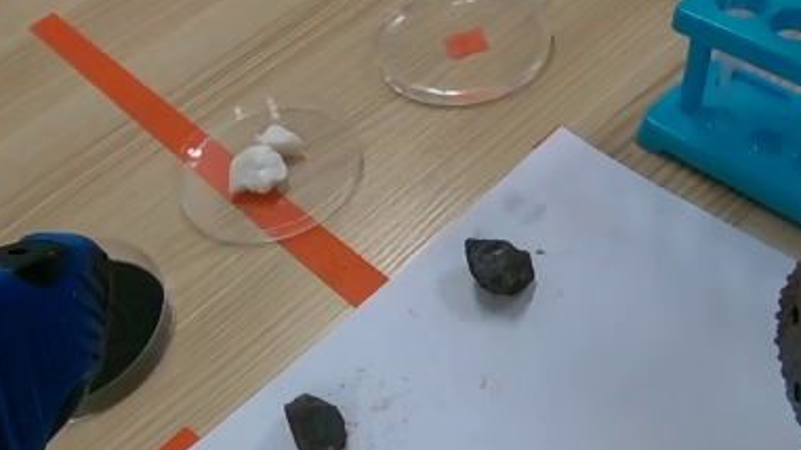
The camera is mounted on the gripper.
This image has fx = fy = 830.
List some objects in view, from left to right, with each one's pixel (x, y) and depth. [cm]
white lump: [261, 169]; 38.4 cm
white lump: [282, 139]; 39.6 cm
clear petri dish: [331, 167]; 39.5 cm
black rock: [501, 268]; 32.1 cm

